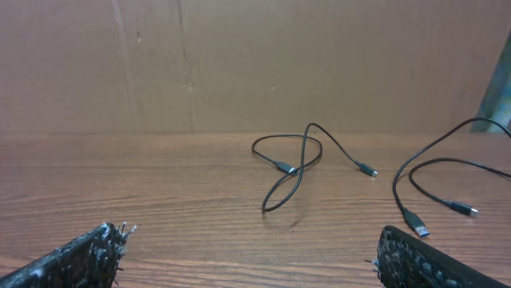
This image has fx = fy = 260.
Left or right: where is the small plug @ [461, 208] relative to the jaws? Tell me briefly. Looks like right.
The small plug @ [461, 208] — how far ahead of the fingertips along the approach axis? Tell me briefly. Close to 22.5 centimeters.
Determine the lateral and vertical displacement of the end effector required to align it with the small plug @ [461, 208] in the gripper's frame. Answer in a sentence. Go 29.7 centimeters right and 16.6 centimeters down.
